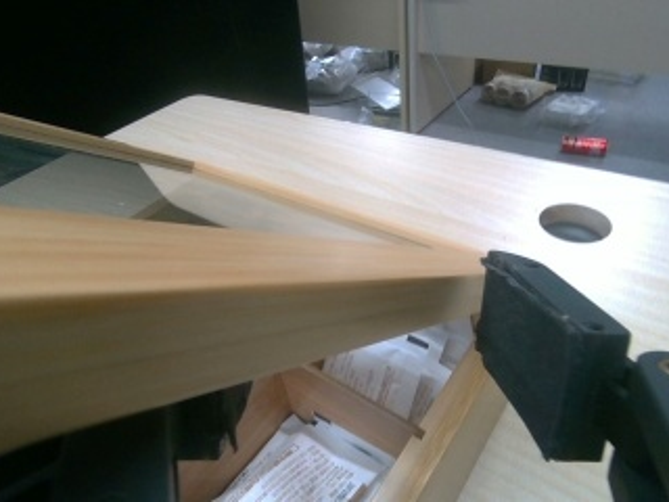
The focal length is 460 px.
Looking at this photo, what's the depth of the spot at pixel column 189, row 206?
About 11.5 in
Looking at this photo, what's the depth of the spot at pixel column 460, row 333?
About 8.4 in
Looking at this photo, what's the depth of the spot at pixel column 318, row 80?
About 83.6 in
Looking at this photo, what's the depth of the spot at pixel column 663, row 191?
About 14.2 in
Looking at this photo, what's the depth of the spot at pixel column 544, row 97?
About 73.4 in
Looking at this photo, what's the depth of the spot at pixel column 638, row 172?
About 55.7 in
